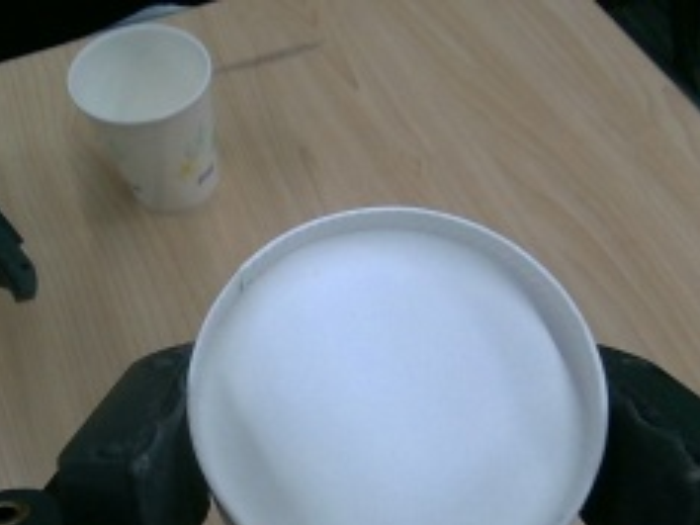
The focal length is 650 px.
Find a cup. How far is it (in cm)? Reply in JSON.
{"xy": [140, 72], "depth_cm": 35.2}
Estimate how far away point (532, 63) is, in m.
0.437
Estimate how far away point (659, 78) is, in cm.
43.0
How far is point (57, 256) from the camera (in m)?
0.370
